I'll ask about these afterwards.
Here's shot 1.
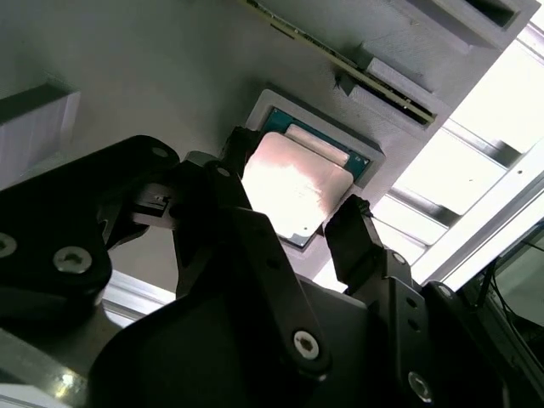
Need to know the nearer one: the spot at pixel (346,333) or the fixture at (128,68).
the spot at pixel (346,333)
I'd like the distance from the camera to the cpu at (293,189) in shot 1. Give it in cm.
14.3 cm
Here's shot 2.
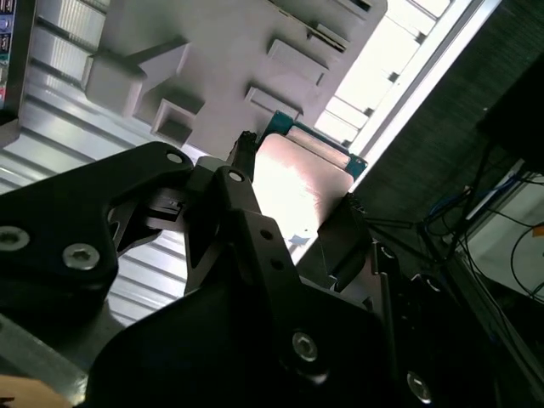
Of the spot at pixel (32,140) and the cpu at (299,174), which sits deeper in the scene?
the spot at pixel (32,140)
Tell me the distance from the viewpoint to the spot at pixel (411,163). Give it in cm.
127.2 cm
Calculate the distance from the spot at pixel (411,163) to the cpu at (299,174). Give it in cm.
125.3 cm
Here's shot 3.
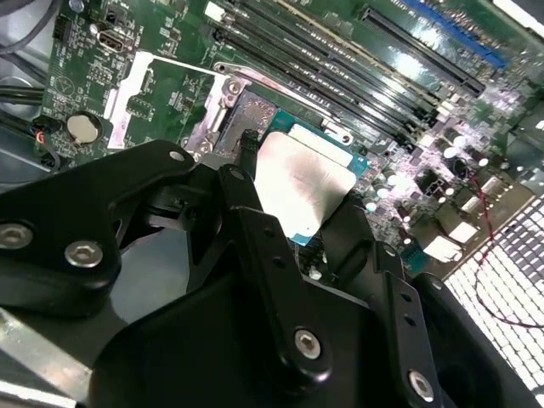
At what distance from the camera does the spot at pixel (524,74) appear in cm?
20.3 cm
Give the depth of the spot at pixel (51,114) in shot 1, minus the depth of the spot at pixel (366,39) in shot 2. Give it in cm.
-17.2 cm
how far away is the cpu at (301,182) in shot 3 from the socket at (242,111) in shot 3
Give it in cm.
9.7 cm
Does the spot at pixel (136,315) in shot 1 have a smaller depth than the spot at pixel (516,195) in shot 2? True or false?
true
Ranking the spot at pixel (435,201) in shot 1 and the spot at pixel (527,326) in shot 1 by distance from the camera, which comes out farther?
the spot at pixel (527,326) in shot 1
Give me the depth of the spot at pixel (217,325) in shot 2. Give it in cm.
6.7 cm
